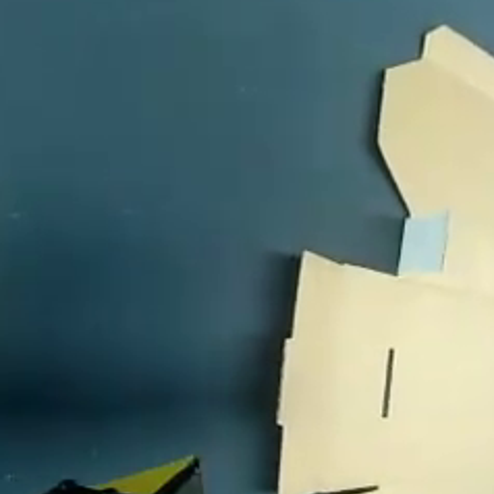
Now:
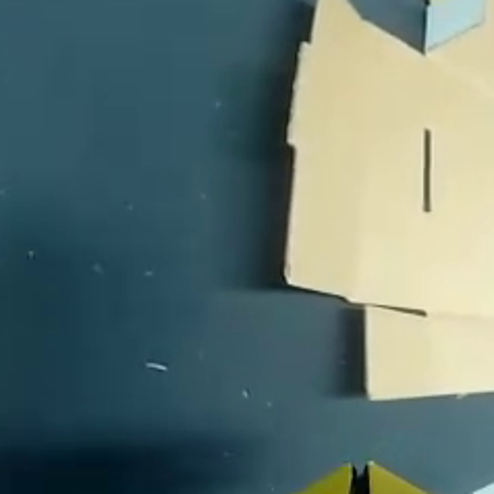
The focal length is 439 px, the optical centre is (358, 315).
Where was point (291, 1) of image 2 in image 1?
[280, 256]
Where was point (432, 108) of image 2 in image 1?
[398, 326]
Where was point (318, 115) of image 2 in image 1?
[298, 386]
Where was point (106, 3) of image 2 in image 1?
[131, 291]
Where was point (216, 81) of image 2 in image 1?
[225, 356]
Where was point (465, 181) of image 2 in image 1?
[421, 382]
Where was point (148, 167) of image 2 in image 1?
[185, 428]
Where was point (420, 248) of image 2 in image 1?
[376, 445]
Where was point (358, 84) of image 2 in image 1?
[333, 333]
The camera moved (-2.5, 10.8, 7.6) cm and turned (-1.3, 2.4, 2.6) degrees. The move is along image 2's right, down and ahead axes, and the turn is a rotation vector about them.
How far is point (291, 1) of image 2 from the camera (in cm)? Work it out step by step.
In image 1: (280, 256)
Lens distortion: too large to triangulate
Depth by eye ≈ 16.0 cm
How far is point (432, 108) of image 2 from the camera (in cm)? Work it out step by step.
In image 1: (398, 326)
Lens distortion: too large to triangulate
Depth by eye ≈ 20.8 cm
